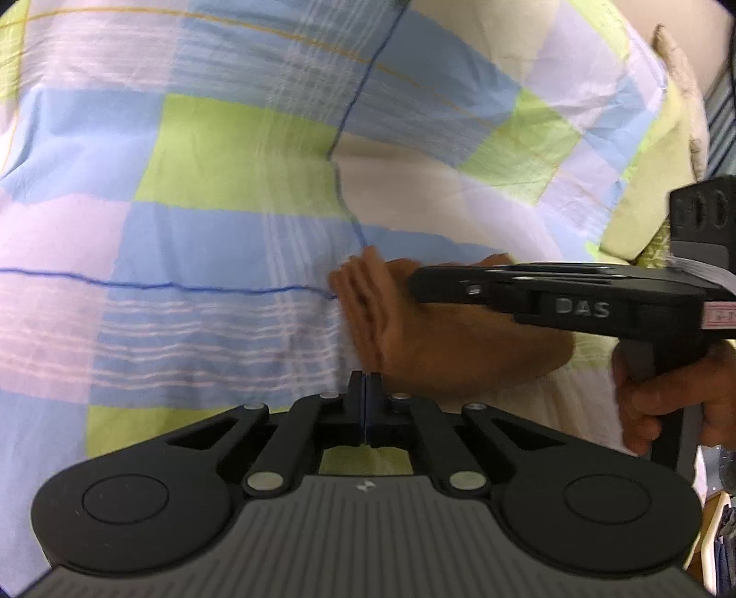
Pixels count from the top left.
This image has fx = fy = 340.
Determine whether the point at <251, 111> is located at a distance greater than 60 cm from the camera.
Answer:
No.
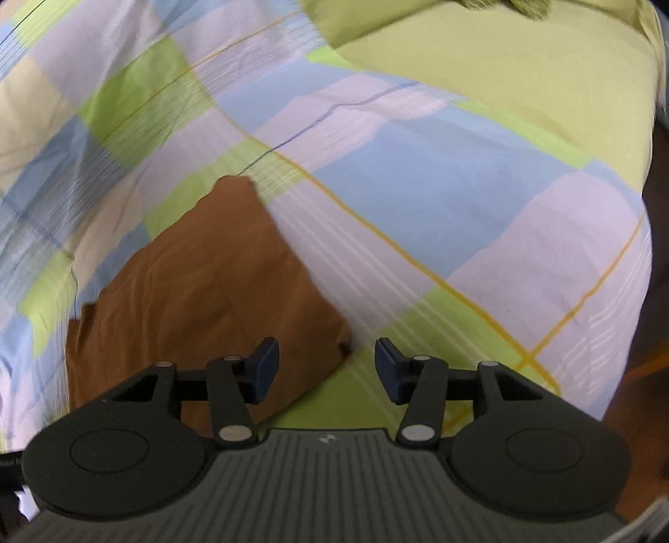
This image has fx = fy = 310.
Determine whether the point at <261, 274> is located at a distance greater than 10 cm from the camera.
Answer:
Yes.
